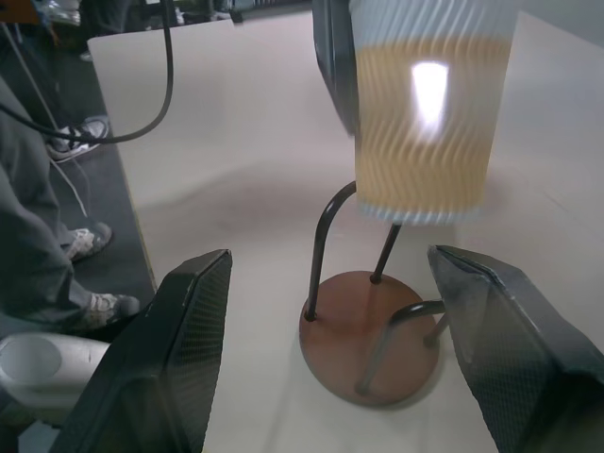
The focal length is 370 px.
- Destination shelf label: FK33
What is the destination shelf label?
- FK33
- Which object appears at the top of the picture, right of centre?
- It is a ribbed cup with a wide tan band.
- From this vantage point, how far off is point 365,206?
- 6.2 in
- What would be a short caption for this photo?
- Ribbed cup above a wire stand
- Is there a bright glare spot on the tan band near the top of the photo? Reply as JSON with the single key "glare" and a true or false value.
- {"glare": true}
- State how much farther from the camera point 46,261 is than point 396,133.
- 28.3 in
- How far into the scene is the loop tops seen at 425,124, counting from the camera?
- 5.3 in
